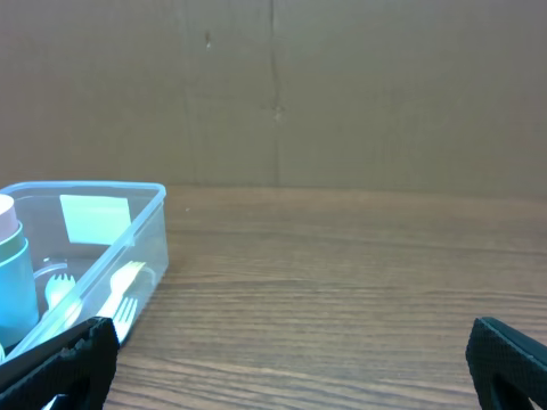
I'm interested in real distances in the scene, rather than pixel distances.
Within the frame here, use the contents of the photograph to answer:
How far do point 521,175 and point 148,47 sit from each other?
618mm

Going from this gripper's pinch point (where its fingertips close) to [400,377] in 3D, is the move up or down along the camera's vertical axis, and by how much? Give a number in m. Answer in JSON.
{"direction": "down", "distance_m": 0.106}

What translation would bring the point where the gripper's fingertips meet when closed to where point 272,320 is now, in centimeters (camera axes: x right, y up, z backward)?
(-0.4, -7.8, -26.4)

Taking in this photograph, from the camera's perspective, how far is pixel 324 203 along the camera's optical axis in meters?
0.585

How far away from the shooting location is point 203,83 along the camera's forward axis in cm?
58.6

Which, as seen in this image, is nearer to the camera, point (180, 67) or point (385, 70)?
point (385, 70)

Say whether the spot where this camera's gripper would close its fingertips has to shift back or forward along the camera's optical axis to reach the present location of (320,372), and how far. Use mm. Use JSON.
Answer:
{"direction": "forward", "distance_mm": 208}

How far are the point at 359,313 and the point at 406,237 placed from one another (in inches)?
6.53

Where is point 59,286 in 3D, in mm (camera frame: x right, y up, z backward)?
(-235, -90, -414)

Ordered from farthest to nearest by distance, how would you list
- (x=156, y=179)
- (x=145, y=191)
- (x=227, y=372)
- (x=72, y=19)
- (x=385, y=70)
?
(x=156, y=179), (x=72, y=19), (x=385, y=70), (x=145, y=191), (x=227, y=372)

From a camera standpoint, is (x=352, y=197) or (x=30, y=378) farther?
(x=352, y=197)

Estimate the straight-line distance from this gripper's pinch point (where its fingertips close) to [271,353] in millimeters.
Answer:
248

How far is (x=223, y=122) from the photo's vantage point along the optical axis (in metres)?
0.609

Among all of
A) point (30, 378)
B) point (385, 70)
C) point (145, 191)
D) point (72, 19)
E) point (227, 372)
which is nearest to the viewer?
point (30, 378)

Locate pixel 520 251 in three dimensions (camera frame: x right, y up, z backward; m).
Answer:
(0.307, -0.057, -0.445)

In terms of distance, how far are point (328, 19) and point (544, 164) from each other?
0.398m

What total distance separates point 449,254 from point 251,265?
0.243m

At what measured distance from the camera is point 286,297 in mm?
387

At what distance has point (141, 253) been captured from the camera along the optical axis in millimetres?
353

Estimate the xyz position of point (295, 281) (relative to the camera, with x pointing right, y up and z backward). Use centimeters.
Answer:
(2.5, -8.5, -41.0)

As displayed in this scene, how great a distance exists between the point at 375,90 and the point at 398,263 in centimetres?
26.7

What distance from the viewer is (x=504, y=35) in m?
0.488

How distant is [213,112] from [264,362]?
41.6 centimetres

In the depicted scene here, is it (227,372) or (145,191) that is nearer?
(227,372)

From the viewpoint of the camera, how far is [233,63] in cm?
56.4

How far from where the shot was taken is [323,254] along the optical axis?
1.497ft

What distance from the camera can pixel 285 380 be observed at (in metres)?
0.298
